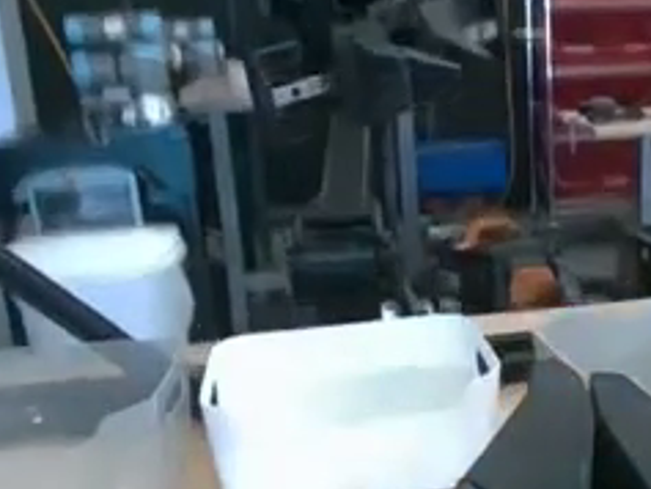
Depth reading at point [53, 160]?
2.80 m

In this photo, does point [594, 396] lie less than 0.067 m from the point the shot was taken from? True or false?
False

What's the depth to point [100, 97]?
2.79 m

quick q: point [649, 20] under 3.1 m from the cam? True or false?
False

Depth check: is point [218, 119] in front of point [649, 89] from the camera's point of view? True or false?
True

